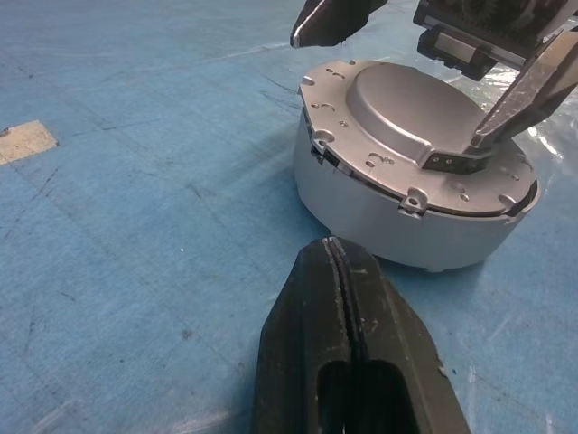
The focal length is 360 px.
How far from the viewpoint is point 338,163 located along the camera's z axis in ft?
0.36

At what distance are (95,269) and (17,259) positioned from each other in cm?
2.3

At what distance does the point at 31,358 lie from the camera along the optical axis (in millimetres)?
89

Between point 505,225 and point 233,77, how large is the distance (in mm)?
182

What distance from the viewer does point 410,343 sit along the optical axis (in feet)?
0.21

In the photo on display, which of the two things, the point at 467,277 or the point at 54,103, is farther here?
the point at 54,103

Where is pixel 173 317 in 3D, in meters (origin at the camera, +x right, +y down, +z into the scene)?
(-0.033, 0.029, 0.103)

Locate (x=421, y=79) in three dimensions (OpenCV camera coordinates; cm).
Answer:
(5.2, -5.5, 13.9)

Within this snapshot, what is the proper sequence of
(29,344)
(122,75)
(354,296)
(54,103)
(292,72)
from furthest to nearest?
(292,72)
(122,75)
(54,103)
(29,344)
(354,296)

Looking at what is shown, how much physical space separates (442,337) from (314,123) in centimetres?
8.1

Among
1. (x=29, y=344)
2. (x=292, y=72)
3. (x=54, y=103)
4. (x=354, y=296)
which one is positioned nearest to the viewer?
(x=354, y=296)

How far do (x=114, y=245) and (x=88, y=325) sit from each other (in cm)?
2.9

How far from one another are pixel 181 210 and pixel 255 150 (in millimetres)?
53

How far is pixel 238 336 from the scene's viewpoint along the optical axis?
102mm

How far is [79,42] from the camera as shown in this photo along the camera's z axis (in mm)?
226

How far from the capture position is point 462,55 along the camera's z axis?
0.510 feet

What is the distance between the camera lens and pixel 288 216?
14.2 cm

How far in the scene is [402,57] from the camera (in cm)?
31.5

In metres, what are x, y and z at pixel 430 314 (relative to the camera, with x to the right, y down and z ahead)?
(0.048, 0.032, 0.119)

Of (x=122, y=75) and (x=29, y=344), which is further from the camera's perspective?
(x=122, y=75)

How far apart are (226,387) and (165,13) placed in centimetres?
31.0

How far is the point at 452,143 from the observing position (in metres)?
0.11
